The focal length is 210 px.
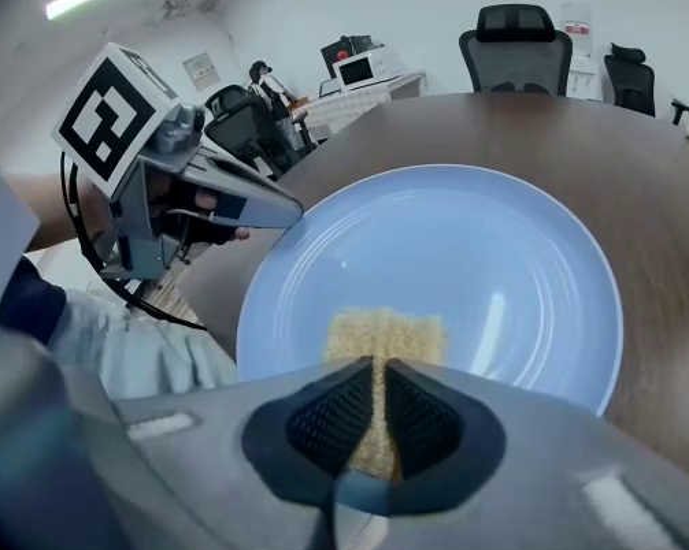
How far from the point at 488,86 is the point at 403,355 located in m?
1.268

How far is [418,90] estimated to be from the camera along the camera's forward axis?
1723mm

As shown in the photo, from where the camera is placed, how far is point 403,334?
0.392 feet

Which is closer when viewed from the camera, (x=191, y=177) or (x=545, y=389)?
(x=545, y=389)

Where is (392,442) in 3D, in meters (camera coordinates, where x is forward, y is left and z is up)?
(0.101, -0.024, -0.097)

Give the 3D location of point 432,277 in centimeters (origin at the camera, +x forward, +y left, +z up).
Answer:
(15.4, -6.8, -0.2)

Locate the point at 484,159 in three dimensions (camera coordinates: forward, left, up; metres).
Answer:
(0.218, -0.187, 0.156)

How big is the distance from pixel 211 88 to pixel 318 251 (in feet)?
13.909

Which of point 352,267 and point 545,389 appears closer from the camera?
point 545,389

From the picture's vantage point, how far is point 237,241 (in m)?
0.322

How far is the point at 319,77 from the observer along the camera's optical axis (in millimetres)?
2197

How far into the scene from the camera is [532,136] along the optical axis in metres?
0.211

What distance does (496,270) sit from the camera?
131 mm

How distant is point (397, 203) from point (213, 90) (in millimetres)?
4236

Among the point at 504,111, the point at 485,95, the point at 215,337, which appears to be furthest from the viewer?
the point at 485,95

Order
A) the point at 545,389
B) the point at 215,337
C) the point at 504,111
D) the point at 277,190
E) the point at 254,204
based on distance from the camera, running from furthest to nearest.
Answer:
the point at 504,111, the point at 215,337, the point at 277,190, the point at 254,204, the point at 545,389

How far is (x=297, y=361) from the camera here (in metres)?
0.151

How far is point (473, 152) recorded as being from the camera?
0.236 metres

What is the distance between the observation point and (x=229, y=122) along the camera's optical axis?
1.093 metres

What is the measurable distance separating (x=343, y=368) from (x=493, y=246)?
144 mm

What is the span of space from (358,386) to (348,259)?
0.118 metres

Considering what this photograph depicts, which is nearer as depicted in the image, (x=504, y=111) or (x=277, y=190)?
(x=277, y=190)

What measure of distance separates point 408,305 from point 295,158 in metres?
1.609
